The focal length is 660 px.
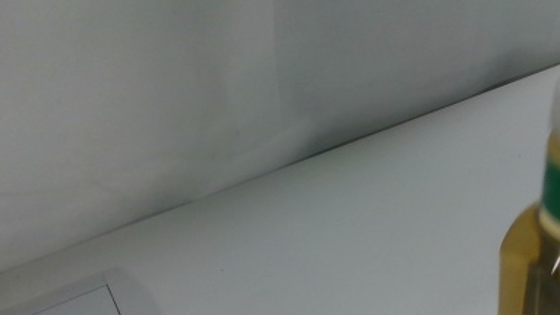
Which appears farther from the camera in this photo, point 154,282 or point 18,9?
point 154,282

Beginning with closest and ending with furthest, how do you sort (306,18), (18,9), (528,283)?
1. (528,283)
2. (18,9)
3. (306,18)

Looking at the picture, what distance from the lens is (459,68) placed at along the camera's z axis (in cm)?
61.1

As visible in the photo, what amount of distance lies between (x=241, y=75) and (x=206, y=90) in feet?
0.092

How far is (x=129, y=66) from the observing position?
1.446 ft

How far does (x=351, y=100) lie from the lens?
0.559 m

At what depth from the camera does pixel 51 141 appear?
17.66 inches

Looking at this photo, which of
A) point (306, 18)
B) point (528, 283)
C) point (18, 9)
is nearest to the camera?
point (528, 283)

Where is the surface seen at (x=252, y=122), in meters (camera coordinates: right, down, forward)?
(-0.022, -0.027, 0.520)

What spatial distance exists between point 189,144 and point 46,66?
124 millimetres

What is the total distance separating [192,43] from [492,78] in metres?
0.327

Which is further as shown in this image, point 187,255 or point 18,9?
point 187,255

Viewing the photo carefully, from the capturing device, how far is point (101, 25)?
41.5cm

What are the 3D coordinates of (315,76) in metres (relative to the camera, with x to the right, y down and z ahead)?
(0.028, -0.063, 0.522)

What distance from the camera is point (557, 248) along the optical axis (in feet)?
0.822

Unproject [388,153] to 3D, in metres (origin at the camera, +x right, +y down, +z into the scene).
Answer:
(0.094, -0.004, 0.572)

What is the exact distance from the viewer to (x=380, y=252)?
487 millimetres

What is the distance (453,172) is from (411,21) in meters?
0.129

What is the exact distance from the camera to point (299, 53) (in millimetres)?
501

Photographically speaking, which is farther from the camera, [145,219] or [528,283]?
[145,219]

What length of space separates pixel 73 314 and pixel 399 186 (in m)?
0.265

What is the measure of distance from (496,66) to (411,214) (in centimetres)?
21.2

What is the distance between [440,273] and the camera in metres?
0.463
